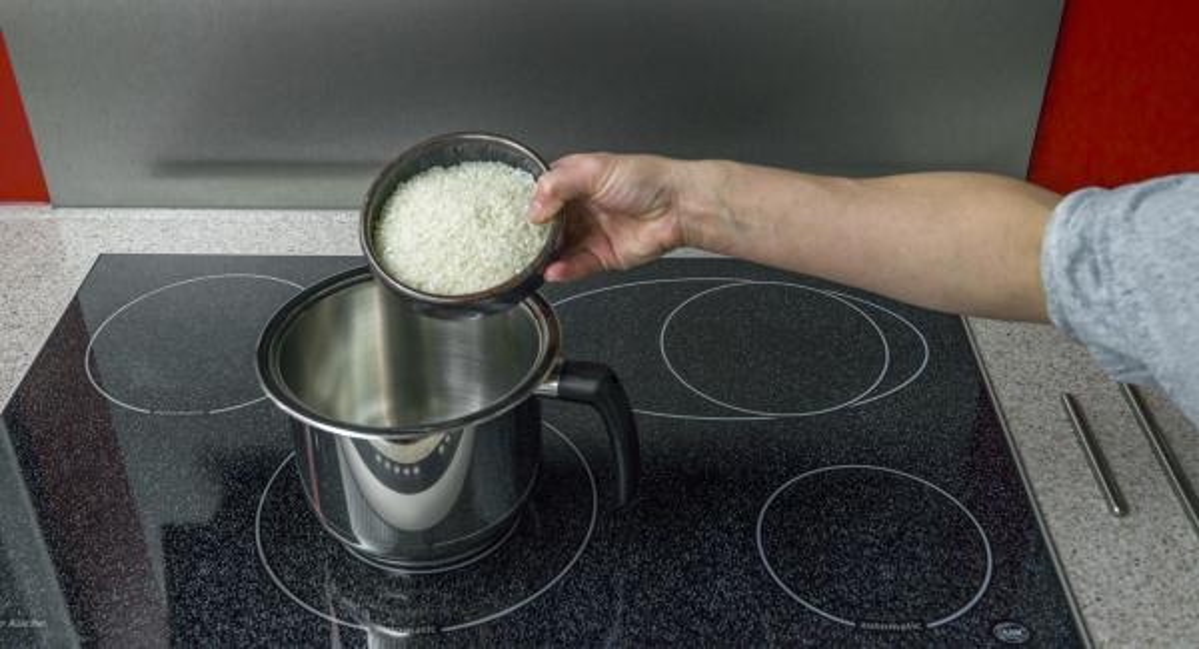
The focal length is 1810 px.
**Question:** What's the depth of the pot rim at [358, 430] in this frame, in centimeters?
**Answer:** 95.1 cm or so.

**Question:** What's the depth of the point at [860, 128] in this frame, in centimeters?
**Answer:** 132.4 cm or so.

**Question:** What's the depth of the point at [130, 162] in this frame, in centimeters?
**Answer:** 136.5 cm or so.

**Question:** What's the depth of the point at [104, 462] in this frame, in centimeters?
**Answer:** 111.2 cm or so.

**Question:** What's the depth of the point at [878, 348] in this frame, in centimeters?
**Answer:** 121.2 cm or so.

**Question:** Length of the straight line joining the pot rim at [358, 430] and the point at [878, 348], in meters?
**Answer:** ~0.410 m

